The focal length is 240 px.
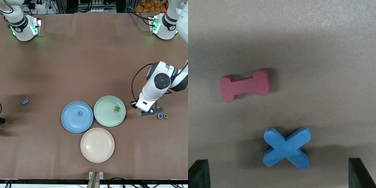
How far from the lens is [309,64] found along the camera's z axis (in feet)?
0.510

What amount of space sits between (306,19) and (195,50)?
0.076 meters

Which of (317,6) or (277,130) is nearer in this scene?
(317,6)

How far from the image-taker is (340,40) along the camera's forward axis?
151mm

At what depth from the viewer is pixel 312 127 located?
165 mm

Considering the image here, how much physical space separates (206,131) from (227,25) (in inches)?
2.93

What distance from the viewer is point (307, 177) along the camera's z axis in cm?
17.3

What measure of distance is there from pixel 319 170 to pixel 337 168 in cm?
1.3

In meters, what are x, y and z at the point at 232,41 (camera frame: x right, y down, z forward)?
(-0.032, -0.034, 0.155)

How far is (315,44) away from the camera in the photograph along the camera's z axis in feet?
0.500

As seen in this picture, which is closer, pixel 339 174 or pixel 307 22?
pixel 307 22

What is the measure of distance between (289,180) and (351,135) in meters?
0.055

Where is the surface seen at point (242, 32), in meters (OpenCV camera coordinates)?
(-0.026, -0.041, 0.153)

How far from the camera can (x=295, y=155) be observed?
164mm

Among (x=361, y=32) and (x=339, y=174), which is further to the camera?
(x=339, y=174)

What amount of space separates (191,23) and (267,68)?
0.057 metres

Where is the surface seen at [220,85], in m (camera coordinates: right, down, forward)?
(-0.040, -0.006, 0.156)

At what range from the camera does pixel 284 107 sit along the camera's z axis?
163 mm

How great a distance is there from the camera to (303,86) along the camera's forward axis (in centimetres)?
15.9

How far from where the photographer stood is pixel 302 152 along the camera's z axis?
0.166m
